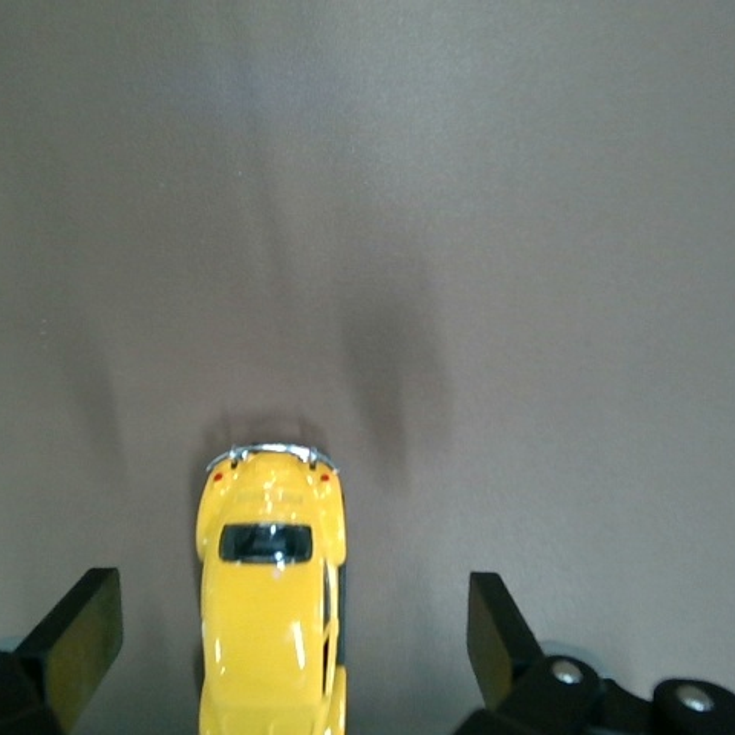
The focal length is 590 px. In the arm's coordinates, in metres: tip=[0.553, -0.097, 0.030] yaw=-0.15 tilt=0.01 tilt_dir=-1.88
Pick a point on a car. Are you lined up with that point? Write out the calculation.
Car: pixel (271, 512)
Going straight down, the gripper lands at: (300, 585)
Offset right in the picture ~ -0.007 m
Offset up in the picture ~ 0.022 m
Picture right, in the arm's axes = (cos(yaw), sin(yaw)) = (cos(-0.15), sin(-0.15)) = (0.989, -0.149)
Picture up, in the arm's axes = (-sin(yaw), cos(yaw)) = (0.149, 0.989)
Move = offset right * picture right + offset up * picture up = -0.007 * (0.989, -0.149) + 0.022 * (0.149, 0.989) = (-0.004, 0.023) m
Goal = tip + move = (0.553, -0.097) + (-0.004, 0.023) = (0.549, -0.074) m
Length of the move = sqrt((-0.004)**2 + 0.023**2) = 0.023 m
Lined up (within 0.02 m)? 0.023 >= 0.02, so no
